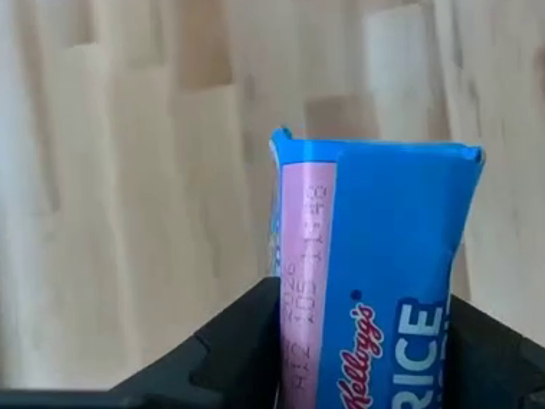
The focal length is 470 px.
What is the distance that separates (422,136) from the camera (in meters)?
0.285

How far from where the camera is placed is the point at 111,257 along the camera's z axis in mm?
326

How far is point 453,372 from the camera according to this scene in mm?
75

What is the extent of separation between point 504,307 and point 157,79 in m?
0.267

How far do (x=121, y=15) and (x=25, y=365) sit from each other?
0.254 metres

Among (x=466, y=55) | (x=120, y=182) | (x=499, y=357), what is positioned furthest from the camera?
(x=120, y=182)

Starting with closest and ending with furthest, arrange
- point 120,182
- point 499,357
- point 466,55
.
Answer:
point 499,357, point 466,55, point 120,182

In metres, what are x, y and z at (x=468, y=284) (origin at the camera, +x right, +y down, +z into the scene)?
(0.122, 0.050, 0.281)

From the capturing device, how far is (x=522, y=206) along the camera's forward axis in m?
0.274

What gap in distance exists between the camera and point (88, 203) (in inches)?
12.97

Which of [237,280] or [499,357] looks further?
[237,280]

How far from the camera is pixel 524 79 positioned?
273 mm

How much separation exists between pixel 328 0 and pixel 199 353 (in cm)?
27.7

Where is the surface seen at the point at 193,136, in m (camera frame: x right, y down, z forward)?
(-0.052, -0.045, 0.314)

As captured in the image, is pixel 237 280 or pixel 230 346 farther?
pixel 237 280

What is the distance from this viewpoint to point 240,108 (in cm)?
30.8

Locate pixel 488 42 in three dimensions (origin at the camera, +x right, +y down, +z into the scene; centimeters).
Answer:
(13.2, -9.9, 27.7)

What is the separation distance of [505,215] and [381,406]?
23.8 cm

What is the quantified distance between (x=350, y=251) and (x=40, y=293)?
0.319m

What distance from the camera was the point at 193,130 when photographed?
31.4 centimetres

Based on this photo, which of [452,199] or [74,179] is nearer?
[452,199]

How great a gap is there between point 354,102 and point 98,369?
0.251 meters

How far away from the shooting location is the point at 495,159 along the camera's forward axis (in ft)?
0.908
